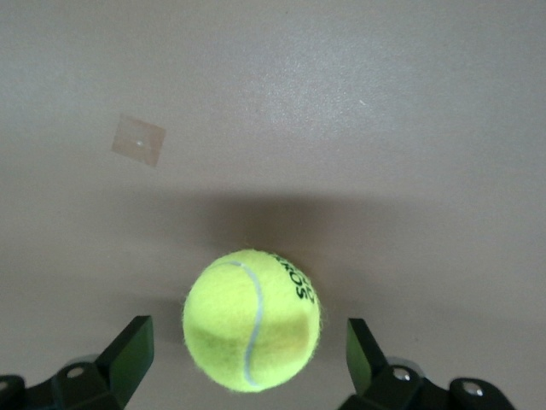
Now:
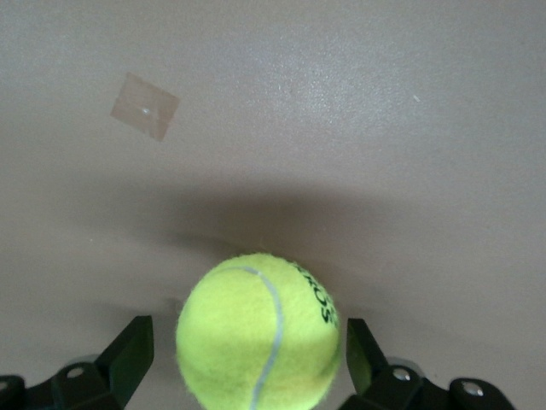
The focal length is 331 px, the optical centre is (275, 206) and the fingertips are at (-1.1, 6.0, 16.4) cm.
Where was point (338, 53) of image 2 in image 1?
[291, 73]
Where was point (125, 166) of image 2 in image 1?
[128, 191]
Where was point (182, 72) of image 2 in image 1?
[165, 107]
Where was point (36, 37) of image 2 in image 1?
[44, 95]
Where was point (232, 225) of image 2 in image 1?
[222, 229]
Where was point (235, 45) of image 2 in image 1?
[205, 79]
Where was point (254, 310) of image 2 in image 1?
[238, 294]
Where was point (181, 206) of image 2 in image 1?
[177, 217]
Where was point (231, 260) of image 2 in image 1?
[222, 257]
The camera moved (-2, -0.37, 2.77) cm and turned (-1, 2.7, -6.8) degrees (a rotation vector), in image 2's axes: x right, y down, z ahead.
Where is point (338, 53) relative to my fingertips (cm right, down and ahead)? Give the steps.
In image 1: (291, 73)
Lens distortion: small
With the camera's turn undone = (291, 73) rotated by (1, -2.7, 6.8) degrees = (292, 68)
Shift in x = 292 − 338 = -46 px
Pixels from centre = 292 − 275 = 17 px
Depth = (focal length × move right − pixels from centre × move ahead) / shift = (331 × (-2) − 17 × 2.77) / (-46) = (-662 − 47.09) / (-46) = -709.09 / (-46) = 15.4 cm
Right of the camera = (x − centre x) × depth / focal length = (338 − 275) × 15.4 / 331 = 2.9 cm
Down from the camera = (y − centre y) × depth / focal length = (53 − 206) × 15.4 / 331 = -7.1 cm
Offset = (right, down, depth) − fingertips = (2.9, -7.1, 15.4) − (-1.1, 6.0, 16.4) = (4.0, -13.1, -1.0) cm
Would closing now pinch that exact spot? no
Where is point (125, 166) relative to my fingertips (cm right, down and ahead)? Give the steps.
In image 1: (128, 191)
Lens distortion: small
With the camera's turn undone = (128, 191) rotated by (1, -2.7, 6.8) degrees = (112, 166)
Shift in x = 112 − 125 = -13 px
Pixels from centre = 112 − 275 = -163 px
Depth = (focal length × move right − pixels from centre × move ahead) / shift = (331 × (-2) − (-163) × 2.77) / (-13) = (-662 − (-451.51)) / (-13) = -210.49 / (-13) = 16.2 cm
Right of the camera = (x − centre x) × depth / focal length = (125 − 275) × 16.2 / 331 = -7.3 cm
Down from the camera = (y − centre y) × depth / focal length = (166 − 206) × 16.2 / 331 = -2.0 cm
Offset = (right, down, depth) − fingertips = (-7.3, -2.0, 16.2) − (-1.1, 6.0, 16.4) = (-6.2, -8.0, -0.2) cm
Would closing now pinch that exact spot? no
